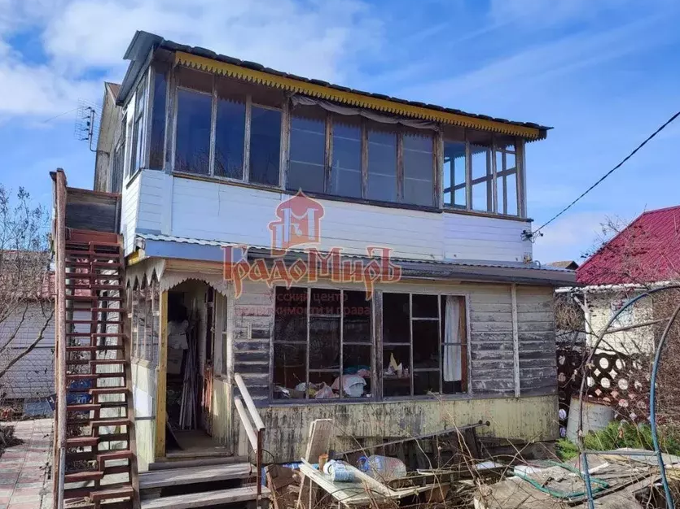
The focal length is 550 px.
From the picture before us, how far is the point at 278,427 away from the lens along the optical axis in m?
7.87

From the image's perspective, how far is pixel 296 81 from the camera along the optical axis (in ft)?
28.6

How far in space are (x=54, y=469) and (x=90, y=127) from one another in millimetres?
10808

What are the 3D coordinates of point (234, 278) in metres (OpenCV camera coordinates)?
(-1.50, 0.34, 7.85)

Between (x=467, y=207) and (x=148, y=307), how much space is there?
19.6 ft

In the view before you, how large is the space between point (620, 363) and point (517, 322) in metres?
2.31

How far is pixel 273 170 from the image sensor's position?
8926 millimetres

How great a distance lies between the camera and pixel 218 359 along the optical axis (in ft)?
28.1

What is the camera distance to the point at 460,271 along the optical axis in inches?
353

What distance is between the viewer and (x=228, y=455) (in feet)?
24.9

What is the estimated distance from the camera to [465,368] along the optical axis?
9.53 metres

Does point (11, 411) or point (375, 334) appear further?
point (11, 411)

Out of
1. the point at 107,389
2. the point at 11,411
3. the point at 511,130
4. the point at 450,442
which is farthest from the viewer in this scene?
the point at 11,411

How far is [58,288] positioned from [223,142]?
3.22 m

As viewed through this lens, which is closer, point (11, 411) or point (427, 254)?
point (427, 254)

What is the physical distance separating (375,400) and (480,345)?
226 centimetres

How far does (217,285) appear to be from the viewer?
25.5 feet

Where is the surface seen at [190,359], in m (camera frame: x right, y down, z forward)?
(-2.71, 1.92, 9.98)

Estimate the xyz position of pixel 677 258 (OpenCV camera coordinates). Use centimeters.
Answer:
(734, 8, 1221)

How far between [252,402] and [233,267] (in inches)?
73.2

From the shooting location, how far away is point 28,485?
7575 mm

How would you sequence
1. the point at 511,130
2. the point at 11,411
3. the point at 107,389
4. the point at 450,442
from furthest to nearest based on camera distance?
the point at 11,411 > the point at 511,130 > the point at 450,442 > the point at 107,389

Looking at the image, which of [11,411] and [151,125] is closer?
[151,125]
